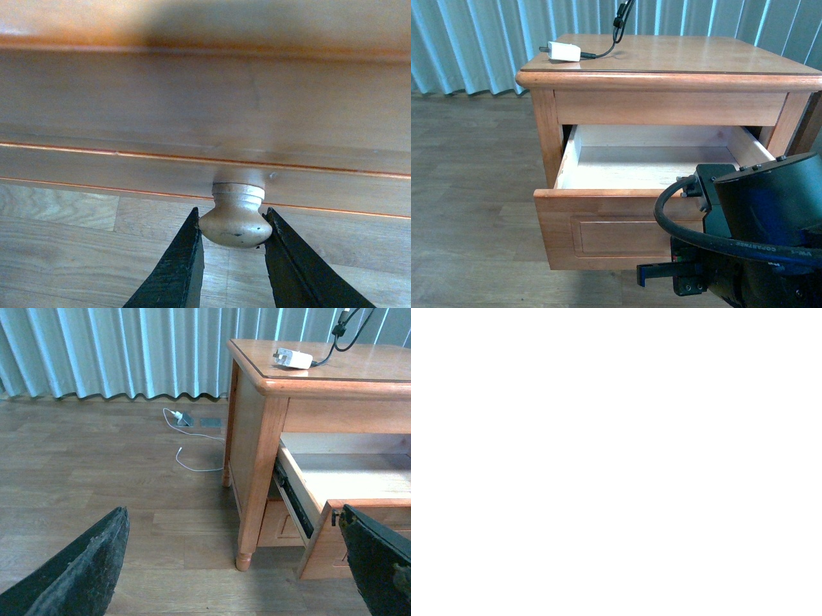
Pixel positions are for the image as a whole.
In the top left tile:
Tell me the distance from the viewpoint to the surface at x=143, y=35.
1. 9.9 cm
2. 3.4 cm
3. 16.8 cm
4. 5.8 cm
2
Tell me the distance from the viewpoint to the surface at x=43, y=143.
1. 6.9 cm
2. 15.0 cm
1
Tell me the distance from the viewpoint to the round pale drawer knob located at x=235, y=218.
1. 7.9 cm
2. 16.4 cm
1
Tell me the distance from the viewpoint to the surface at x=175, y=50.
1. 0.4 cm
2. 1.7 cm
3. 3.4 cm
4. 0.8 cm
3
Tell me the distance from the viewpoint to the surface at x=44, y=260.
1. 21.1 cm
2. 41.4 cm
2
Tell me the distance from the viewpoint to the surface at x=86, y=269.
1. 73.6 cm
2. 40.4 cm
2
